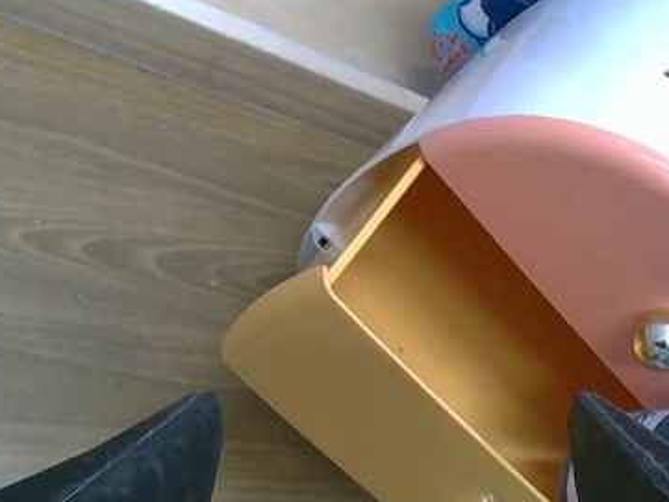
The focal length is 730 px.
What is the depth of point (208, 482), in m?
0.14
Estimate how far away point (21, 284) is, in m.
0.34
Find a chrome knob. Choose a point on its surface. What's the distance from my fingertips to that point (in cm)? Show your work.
Where the fingertips would meet: at (392, 410), depth ≈ 14.9 cm
Chrome knob: at (664, 341), depth ≈ 26.0 cm
Ahead = object depth - fingertip depth = 26.0 - 14.9 = 11.1 cm
Right of the fingertips ≈ 9.3 cm
Down from the fingertips ≈ -1.0 cm
Straight-line distance = √(ahead² + right² + down²) = √(11.1² + 9.3² + (-1.0)²) = 14.5 cm
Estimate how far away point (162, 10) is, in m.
0.37
